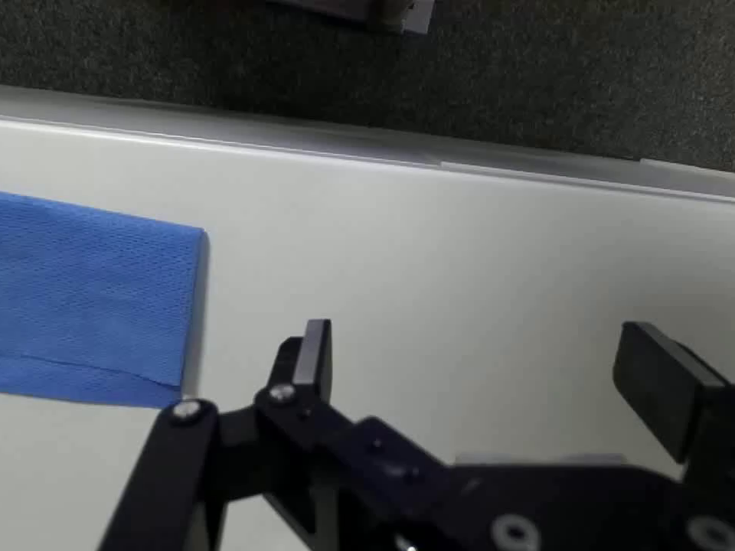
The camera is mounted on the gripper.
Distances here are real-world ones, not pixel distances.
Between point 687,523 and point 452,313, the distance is 31.7 cm.
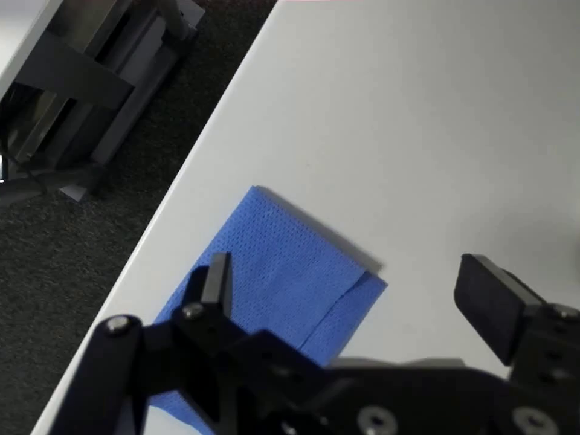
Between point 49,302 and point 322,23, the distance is 122.3 cm.
